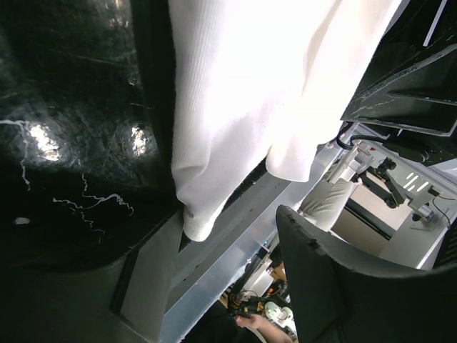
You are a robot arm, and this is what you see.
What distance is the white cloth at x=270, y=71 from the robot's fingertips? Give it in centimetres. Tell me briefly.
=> Something like 7.3 cm.
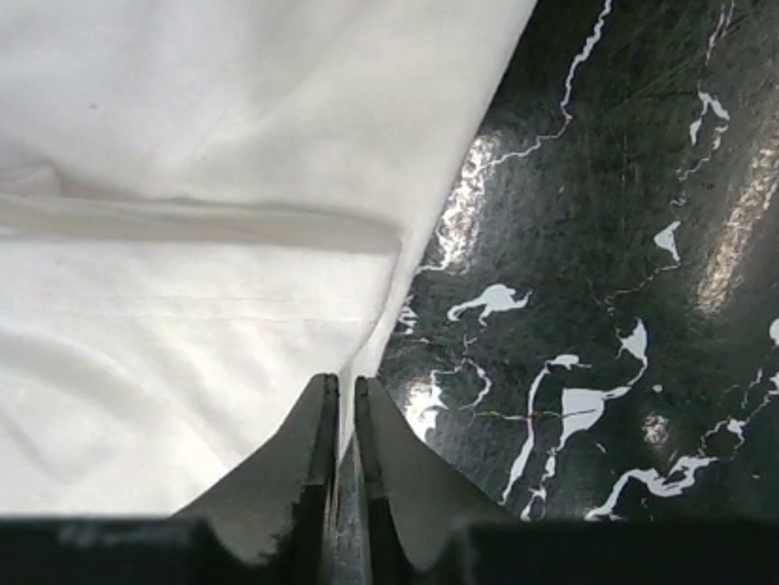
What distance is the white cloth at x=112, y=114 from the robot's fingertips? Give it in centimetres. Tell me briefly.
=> Something like 8.7 cm.
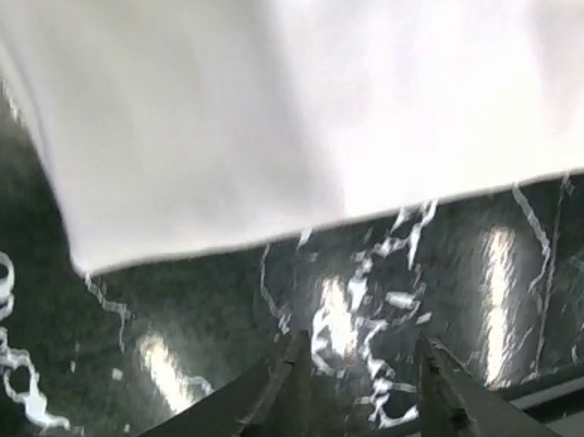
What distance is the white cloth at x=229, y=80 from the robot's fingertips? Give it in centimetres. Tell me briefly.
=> Something like 8.4 cm.
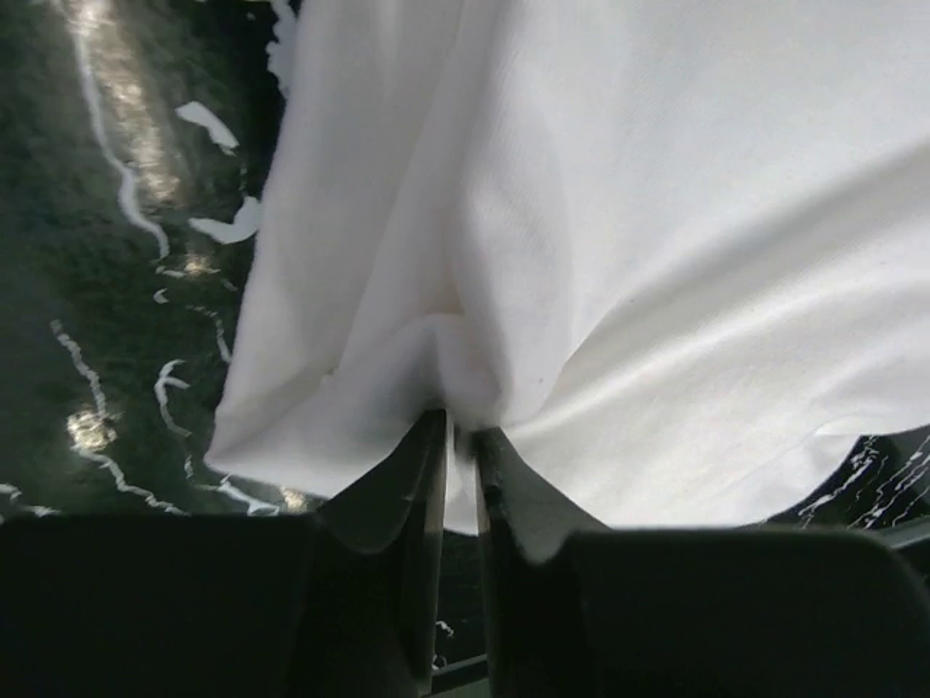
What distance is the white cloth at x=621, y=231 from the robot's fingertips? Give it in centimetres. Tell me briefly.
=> Something like 6.4 cm.
